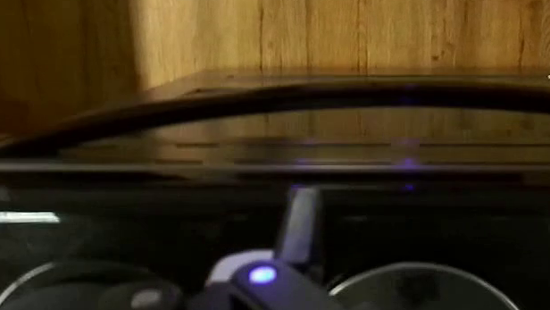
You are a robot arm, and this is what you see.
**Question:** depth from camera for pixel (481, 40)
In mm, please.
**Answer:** Looks like 1303 millimetres.

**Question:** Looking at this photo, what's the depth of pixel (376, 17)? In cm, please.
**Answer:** I'd say 132.4 centimetres.

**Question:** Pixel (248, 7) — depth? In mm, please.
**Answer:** Approximately 1357 millimetres.

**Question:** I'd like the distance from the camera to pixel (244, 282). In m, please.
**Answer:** 0.117 metres from the camera.

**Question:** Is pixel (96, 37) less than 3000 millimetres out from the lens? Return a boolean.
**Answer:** True

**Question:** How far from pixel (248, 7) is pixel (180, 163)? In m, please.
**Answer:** Close to 0.888 metres.

